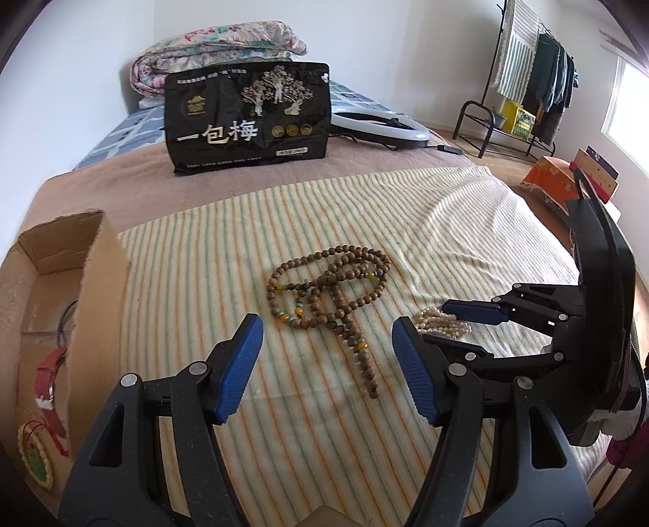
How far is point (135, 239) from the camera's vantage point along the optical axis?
20.8cm

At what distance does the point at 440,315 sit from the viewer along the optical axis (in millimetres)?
188

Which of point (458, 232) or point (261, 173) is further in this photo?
point (261, 173)

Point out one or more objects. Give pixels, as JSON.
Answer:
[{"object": "brown wooden bead necklace", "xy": [331, 292]}, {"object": "white ring light", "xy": [379, 127]}, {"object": "pale bead bracelet", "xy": [34, 458]}, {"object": "red watch strap", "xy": [46, 377]}, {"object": "cardboard box", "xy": [101, 259]}, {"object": "orange stool", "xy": [556, 185]}]

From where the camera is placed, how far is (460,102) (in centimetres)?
164.9

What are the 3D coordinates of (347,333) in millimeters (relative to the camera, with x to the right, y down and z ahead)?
(15, 54, 169)

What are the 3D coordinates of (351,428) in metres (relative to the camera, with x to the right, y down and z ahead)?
(0.016, 0.106, 0.127)

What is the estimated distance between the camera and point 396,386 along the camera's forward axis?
0.148 m

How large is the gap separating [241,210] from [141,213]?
13.4 cm

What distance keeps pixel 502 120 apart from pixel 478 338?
2.107 m

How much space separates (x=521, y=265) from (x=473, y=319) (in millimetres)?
148

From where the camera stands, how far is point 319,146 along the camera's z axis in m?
0.347

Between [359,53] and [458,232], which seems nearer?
[458,232]

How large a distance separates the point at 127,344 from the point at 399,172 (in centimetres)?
38.1

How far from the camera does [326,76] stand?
0.292 meters

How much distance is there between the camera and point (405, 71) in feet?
4.505

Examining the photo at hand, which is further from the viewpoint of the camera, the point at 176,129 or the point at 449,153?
the point at 449,153

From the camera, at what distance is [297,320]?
6.70 inches
